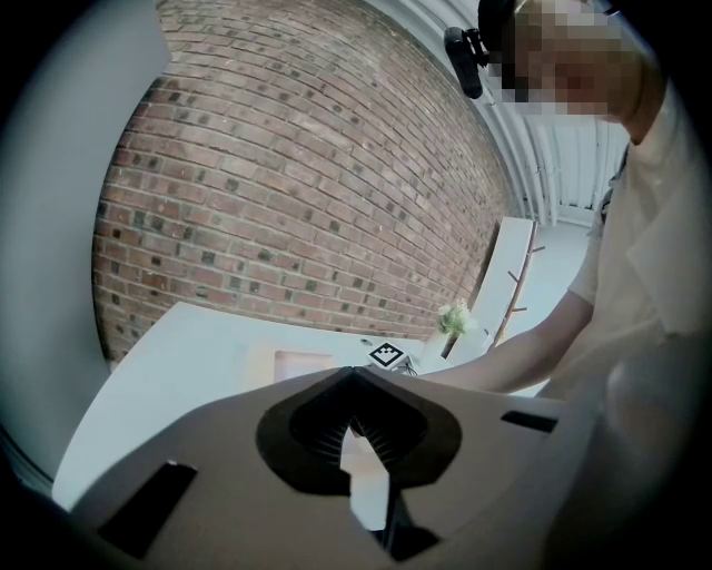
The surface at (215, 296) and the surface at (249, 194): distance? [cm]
35.4 cm
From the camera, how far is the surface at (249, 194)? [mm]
436 mm
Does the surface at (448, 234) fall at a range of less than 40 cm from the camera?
No
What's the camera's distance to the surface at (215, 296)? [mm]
471 mm
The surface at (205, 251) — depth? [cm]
42.0 cm
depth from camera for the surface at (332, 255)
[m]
0.626 m
